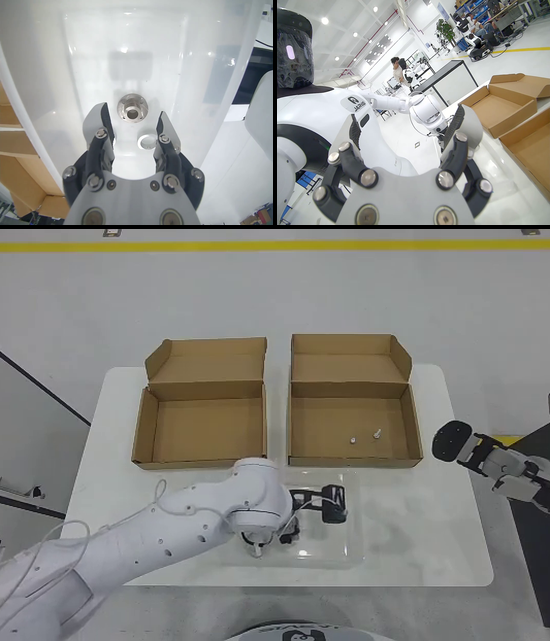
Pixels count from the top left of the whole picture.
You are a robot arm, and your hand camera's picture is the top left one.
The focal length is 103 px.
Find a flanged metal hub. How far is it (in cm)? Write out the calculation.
Position in the image: (124, 104)
Edges: (121, 98), (144, 118)
Size in pixels = sqrt((144 - 121)^2 + (118 - 98)^2) = 30 px
Actual size ≈ 5.4 cm
Depth = focal length * actual size / size in pixels = 103 * 5.4 / 30 = 18.5 cm
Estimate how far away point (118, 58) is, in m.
0.155
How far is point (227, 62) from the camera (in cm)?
15.2
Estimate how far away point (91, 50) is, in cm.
15.0
